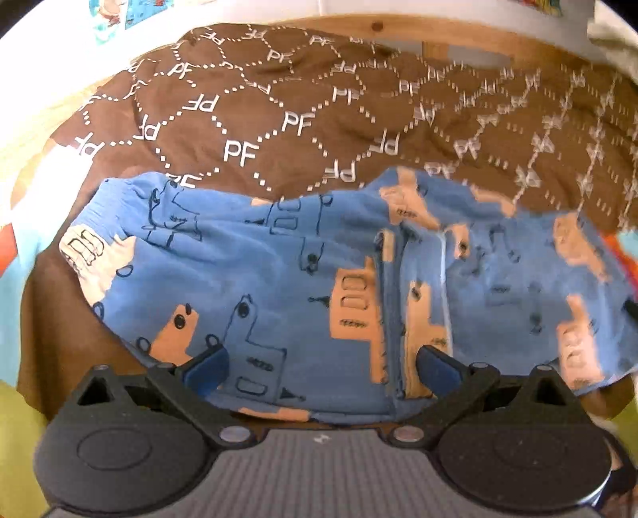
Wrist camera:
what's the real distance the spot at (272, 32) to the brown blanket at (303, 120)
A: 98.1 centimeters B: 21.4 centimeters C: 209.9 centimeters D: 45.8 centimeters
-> B
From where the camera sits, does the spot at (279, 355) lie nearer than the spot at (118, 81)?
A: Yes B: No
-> A
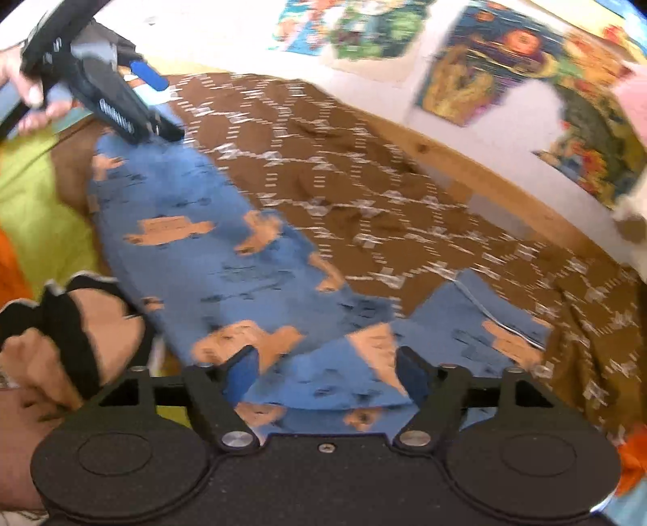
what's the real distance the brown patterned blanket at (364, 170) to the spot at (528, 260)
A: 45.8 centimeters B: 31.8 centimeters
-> B
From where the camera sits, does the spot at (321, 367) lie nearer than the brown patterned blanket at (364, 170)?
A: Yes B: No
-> A
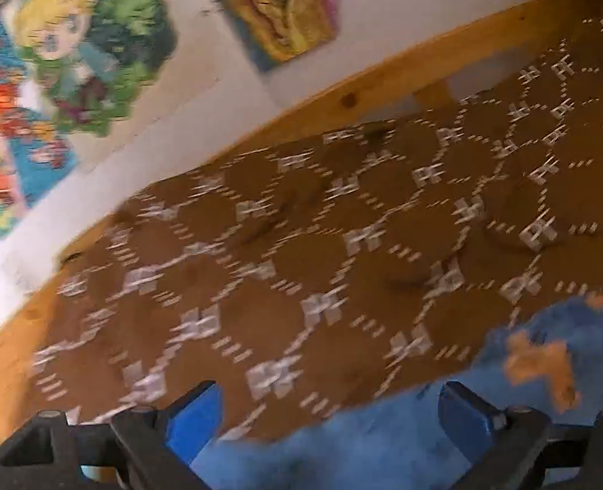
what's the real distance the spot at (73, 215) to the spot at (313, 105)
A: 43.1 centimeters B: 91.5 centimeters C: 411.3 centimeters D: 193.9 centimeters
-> A
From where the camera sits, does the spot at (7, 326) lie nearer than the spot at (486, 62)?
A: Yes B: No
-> A
